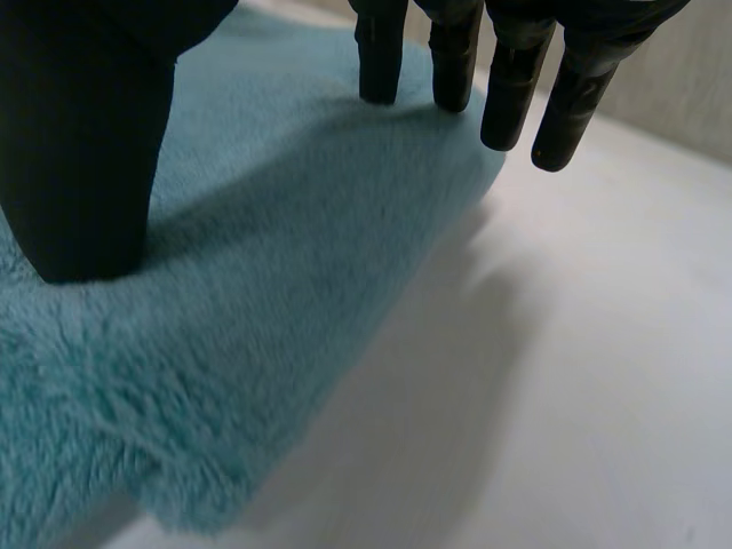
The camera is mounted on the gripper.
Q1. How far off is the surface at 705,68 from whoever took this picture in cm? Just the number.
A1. 48.1

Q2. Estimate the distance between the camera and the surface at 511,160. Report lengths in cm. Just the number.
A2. 45.1

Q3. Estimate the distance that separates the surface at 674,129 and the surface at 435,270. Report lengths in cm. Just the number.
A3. 39.4

